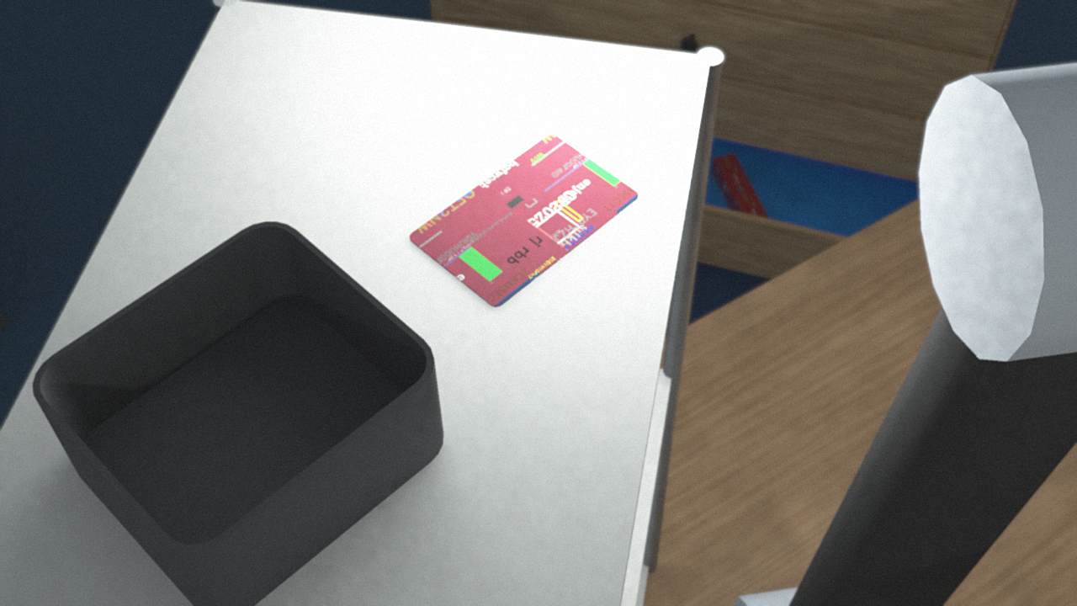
Between the surface at (819, 556) and the card @ (523, 219), the one lying at greater depth is the surface at (819, 556).
The tray @ (245, 412) is at a depth of 490 millimetres.
The range from the camera to the surface at (644, 582) is 1004 millimetres.
Of the surface at (665, 478) and the surface at (925, 203), the one in front from the camera's view is the surface at (925, 203).
The surface at (142, 442) is at a depth of 482 millimetres.
Judging by eye, the surface at (659, 493) is 922 millimetres from the camera.
